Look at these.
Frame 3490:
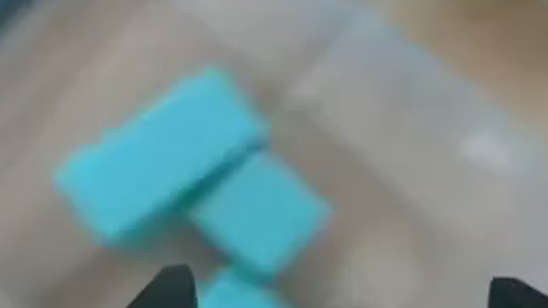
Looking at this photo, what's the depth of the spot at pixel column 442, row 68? 0.258 meters.
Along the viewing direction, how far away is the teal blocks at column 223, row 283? 0.207 meters.
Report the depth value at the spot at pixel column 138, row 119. 0.217 meters.
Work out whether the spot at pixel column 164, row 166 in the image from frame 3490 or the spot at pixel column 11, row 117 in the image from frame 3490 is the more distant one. The spot at pixel column 11, row 117 in the image from frame 3490.
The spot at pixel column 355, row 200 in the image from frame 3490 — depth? 0.247 meters.
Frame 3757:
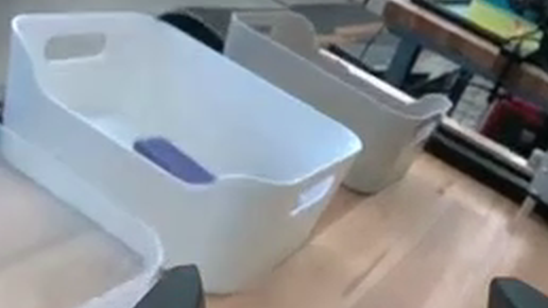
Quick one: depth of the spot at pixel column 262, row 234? 0.371 meters.
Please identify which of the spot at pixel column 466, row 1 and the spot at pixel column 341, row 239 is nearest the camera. The spot at pixel column 341, row 239.
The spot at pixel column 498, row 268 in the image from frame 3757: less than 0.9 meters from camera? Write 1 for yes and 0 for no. 1
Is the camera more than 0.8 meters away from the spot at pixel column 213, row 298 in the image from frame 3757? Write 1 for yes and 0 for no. 0
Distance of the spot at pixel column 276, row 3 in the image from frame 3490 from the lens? 0.263 meters.
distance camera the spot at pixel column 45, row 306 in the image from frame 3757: 0.331 meters.
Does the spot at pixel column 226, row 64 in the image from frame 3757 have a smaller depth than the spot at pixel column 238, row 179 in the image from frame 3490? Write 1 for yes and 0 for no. 0
